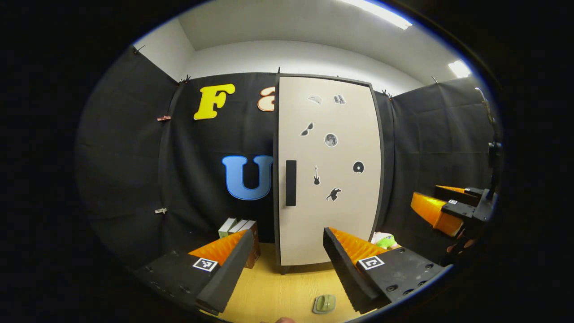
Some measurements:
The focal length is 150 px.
the black handle near (290, 183) distance from lens	16.4 inches.
camera-to-spot at pixel (220, 140) distance	32.8 inches.
camera range to the spot at pixel (359, 255)	3.1 inches.
the spot at pixel (194, 80) depth value	31.7 inches.
the spot at pixel (333, 88) range from camera	17.2 inches.
the black handle near (290, 183) ↔ the spot at pixel (220, 140) distance	25.2 inches.
